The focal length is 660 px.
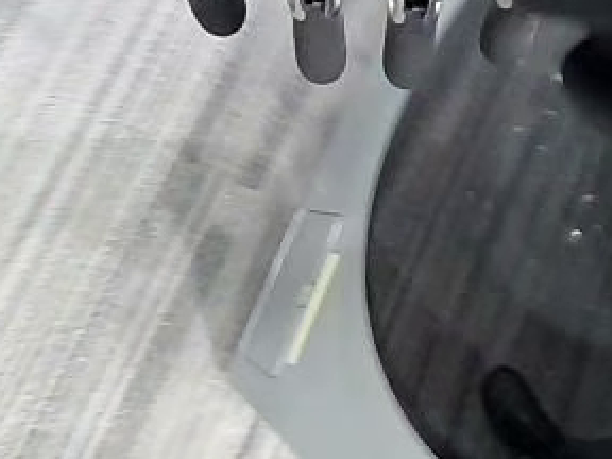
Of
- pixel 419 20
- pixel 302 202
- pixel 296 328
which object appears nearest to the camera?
pixel 419 20

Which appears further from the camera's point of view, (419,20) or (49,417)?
(49,417)

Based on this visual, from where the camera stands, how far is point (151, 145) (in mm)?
597

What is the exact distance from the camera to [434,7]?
15.7 centimetres

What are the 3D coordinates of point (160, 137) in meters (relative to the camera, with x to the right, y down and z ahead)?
(-0.127, -0.083, 0.599)

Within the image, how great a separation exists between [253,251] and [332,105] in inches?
6.40

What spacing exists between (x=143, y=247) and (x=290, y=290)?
139 mm

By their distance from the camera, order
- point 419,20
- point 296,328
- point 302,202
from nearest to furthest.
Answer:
1. point 419,20
2. point 296,328
3. point 302,202

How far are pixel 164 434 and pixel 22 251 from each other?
19.9 centimetres

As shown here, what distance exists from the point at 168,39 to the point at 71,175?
144mm

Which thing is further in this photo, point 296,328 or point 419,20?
point 296,328

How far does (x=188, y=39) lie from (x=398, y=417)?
0.386 m

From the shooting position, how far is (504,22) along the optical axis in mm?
133

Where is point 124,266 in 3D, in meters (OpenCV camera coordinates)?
(-0.153, 0.030, 0.598)

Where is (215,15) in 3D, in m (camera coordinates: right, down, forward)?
(-0.024, -0.056, 0.174)

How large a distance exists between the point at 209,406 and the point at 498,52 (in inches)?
21.62

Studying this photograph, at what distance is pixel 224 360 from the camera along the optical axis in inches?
25.01

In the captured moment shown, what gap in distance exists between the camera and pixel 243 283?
2.079ft

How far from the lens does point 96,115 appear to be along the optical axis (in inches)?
22.83

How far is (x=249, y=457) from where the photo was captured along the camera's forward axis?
25.67 inches

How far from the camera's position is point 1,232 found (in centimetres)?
56.3

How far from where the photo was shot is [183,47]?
600mm
